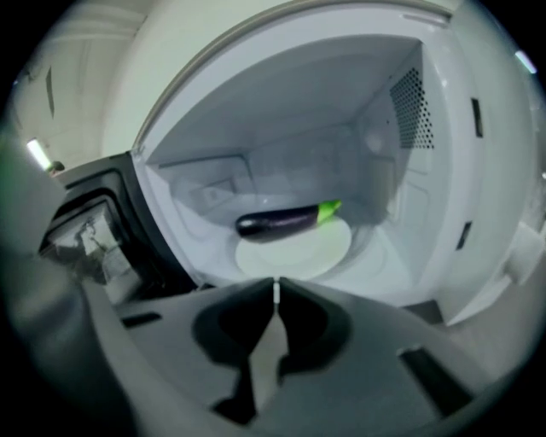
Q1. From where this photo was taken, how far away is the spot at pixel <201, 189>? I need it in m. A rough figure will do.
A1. 0.23 metres

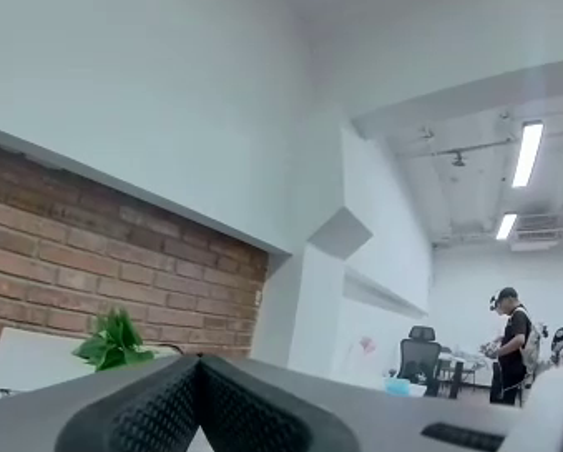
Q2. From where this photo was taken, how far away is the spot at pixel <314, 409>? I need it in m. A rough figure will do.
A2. 0.07 metres

